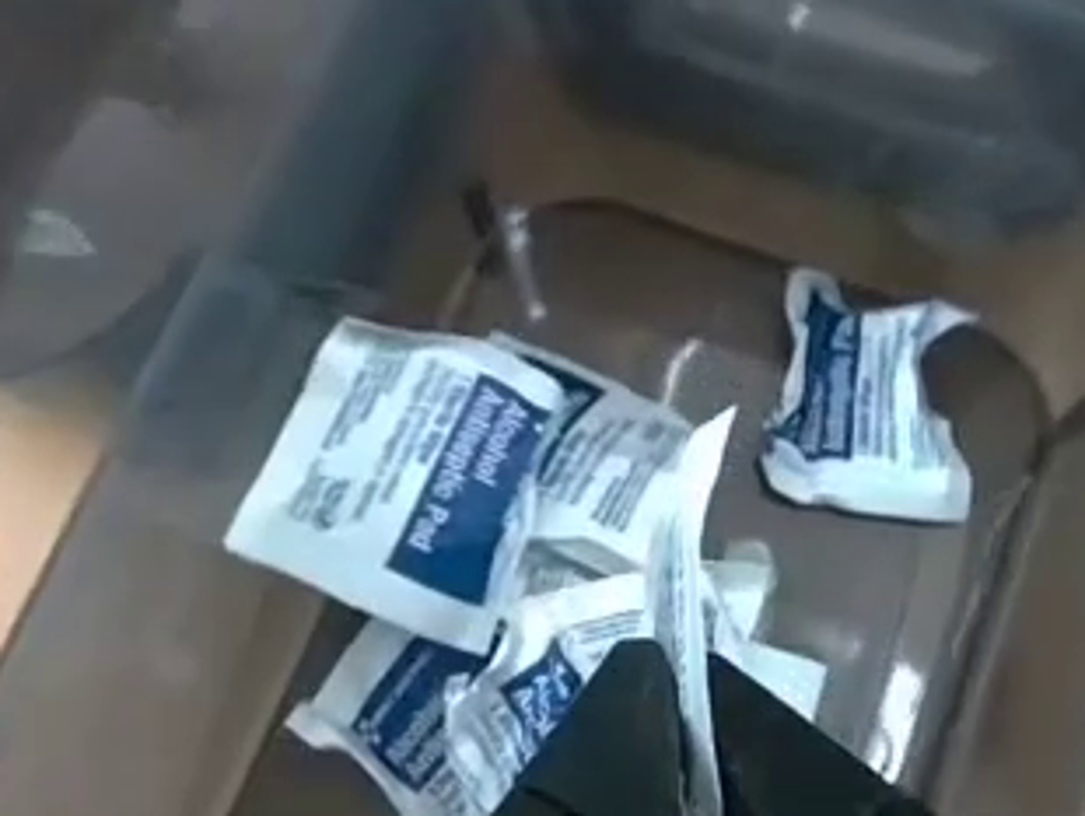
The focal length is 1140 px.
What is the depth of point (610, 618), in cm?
18.3
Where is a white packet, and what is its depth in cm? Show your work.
Location: (390, 495)
Opposite edges: (353, 603), (471, 341)
Size in pixels = √((471 - 353)² + (603 - 341)²) = 287 px
Physical size ≈ 4.8 cm
Depth = focal length · physical size / size in pixels = 1140 · 4.8 / 287 = 19.1 cm
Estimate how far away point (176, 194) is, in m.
0.248
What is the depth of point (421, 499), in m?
0.186
